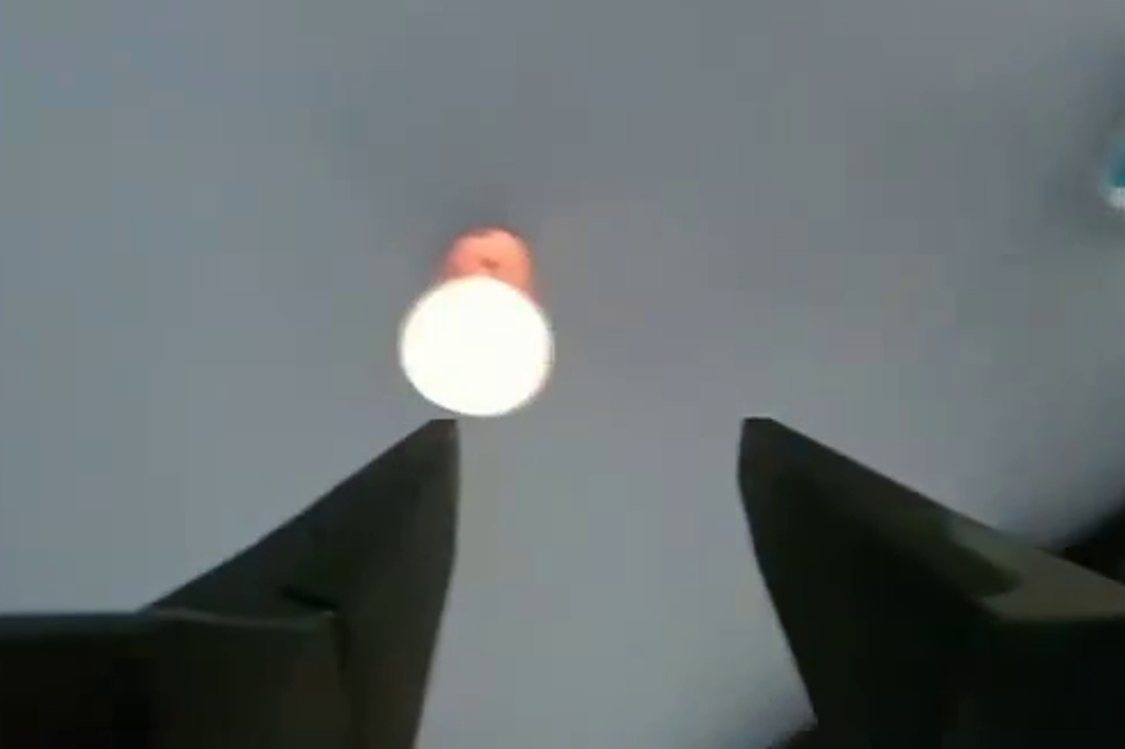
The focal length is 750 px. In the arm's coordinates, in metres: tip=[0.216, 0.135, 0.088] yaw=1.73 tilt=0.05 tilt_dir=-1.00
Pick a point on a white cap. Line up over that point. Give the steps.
White cap: pixel (477, 342)
Where the gripper would land: (603, 268)
Gap right in the image ≈ -0.026 m
Gap up in the image ≈ 0.003 m
Image right, in the arm's axes = (cos(yaw), sin(yaw)) = (cos(1.73), sin(1.73)) = (-0.159, 0.987)
Image up, in the arm's axes = (-sin(yaw), cos(yaw)) = (-0.987, -0.159)
Move = gap right × image right + gap up × image up = -0.026 × (-0.159, 0.987) + 0.003 × (-0.987, -0.159) = (0.001, -0.026) m
New position = tip + move = (0.216, 0.135) + (0.001, -0.026) = (0.217, 0.109) m
Distance to move = √(0.001² + (-0.026)²) = 0.026 m
Lined up before moving (within 0.02 m)? 0.026 ≥ 0.02, so no
